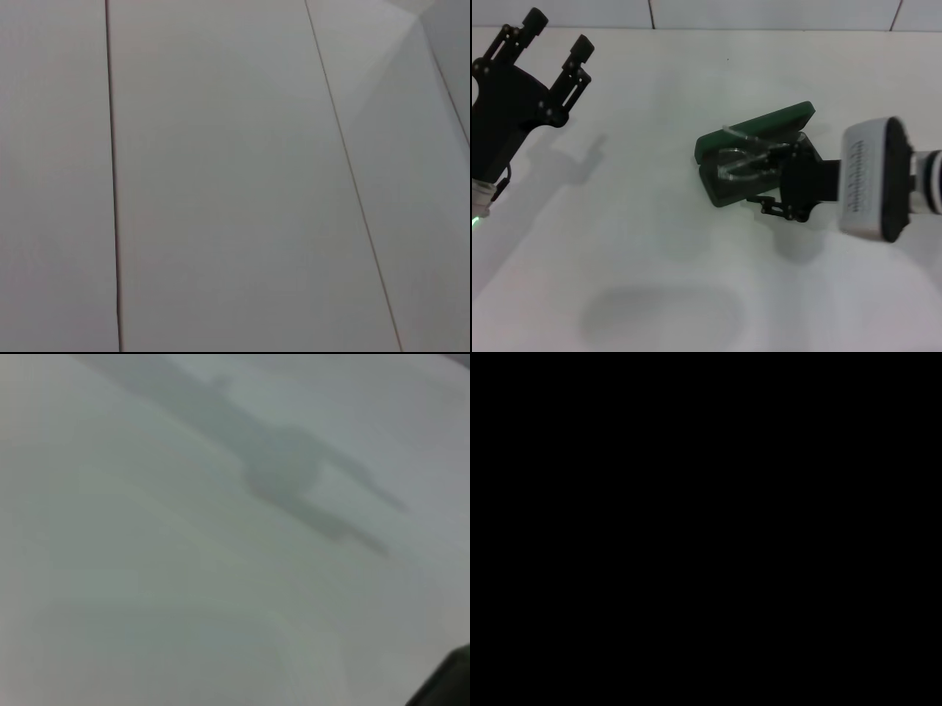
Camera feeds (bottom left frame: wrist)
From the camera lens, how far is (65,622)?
262 millimetres

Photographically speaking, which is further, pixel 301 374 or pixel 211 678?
pixel 301 374

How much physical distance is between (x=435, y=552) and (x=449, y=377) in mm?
304

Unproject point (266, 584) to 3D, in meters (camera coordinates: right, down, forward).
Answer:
(0.015, 0.025, 0.334)

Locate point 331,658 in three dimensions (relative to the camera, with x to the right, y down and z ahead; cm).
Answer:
(4.3, 5.7, 31.7)

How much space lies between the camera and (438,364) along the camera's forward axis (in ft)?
2.277

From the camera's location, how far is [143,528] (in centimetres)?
32.2

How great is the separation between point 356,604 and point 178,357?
20.6cm

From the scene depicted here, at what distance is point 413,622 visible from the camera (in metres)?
0.367

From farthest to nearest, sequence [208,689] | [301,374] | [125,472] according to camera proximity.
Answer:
1. [301,374]
2. [125,472]
3. [208,689]

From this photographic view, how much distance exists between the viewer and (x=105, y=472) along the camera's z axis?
0.339 meters

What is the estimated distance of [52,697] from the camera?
0.777 feet

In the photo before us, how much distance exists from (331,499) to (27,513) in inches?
7.48

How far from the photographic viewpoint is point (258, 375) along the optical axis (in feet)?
1.630

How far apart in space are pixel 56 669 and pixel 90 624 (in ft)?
0.087

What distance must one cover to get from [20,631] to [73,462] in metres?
0.107

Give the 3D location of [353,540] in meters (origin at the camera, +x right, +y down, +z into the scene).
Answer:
(0.065, 0.006, 0.398)

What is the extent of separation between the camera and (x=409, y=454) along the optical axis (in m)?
0.518

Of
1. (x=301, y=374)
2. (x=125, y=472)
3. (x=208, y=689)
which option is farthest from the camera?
(x=301, y=374)

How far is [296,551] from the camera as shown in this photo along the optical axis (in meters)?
0.365

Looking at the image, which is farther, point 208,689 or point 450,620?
point 450,620

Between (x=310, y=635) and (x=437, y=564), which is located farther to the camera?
(x=437, y=564)

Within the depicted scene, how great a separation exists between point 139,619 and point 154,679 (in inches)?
1.13
